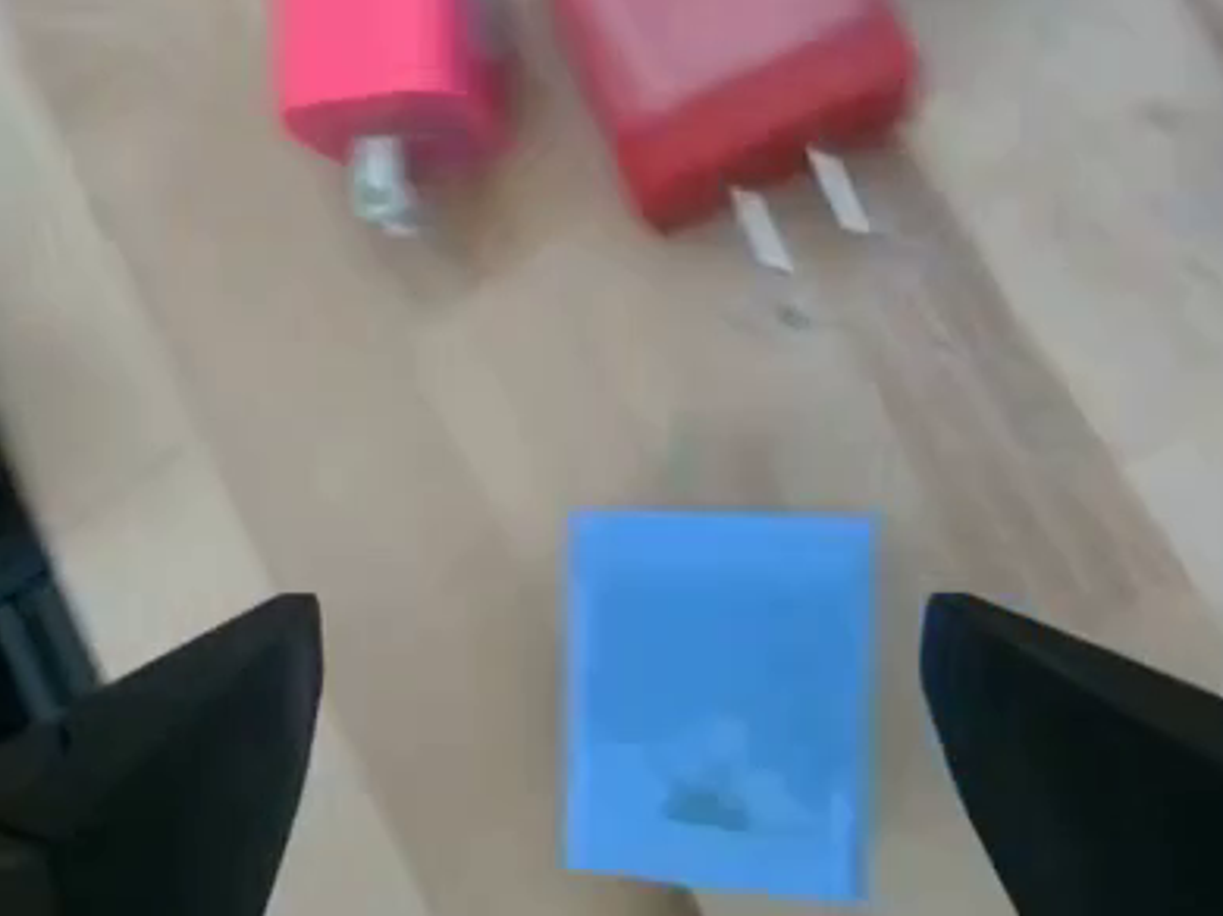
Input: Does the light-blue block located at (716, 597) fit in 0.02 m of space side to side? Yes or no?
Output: No
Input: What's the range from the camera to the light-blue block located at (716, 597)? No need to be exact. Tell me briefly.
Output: I'd estimate 0.14 m.
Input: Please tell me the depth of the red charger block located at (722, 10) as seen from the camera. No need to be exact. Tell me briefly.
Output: 0.14 m.
